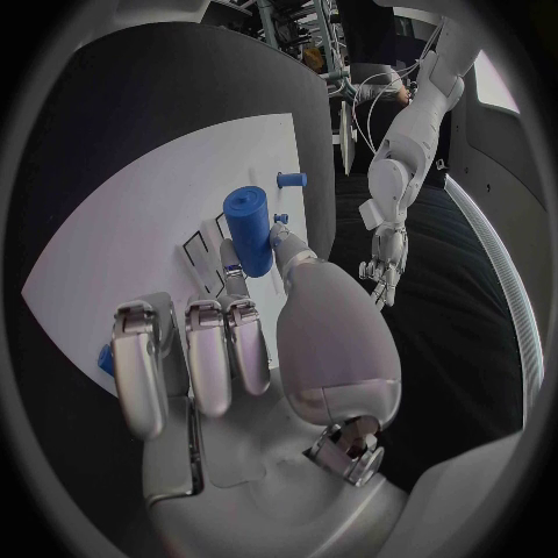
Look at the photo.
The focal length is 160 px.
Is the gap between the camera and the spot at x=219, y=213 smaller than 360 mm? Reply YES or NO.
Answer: YES
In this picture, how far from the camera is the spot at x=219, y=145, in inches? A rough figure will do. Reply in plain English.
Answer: Along the camera's viewing axis, the spot at x=219, y=145 is 5 in out.
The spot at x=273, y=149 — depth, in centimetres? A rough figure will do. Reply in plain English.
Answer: The spot at x=273, y=149 appears at a camera distance of 21 cm.
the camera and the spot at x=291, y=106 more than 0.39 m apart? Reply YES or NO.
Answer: NO
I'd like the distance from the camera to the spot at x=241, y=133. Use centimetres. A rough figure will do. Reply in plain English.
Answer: From the viewpoint of this photo, the spot at x=241, y=133 is 15 cm away.
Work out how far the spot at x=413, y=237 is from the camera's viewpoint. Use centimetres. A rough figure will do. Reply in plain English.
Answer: Relative to the camera, the spot at x=413, y=237 sits at a depth of 122 cm.
